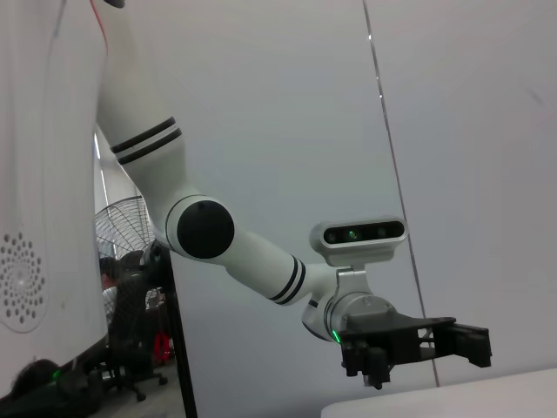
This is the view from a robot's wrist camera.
From the lens, point <341, 146> is about 84.2 centimetres away.
Relative to the camera, point <359, 137> sits at a depth of 84.4 centimetres.
The scene depth at point <536, 67> is 85.4 centimetres.
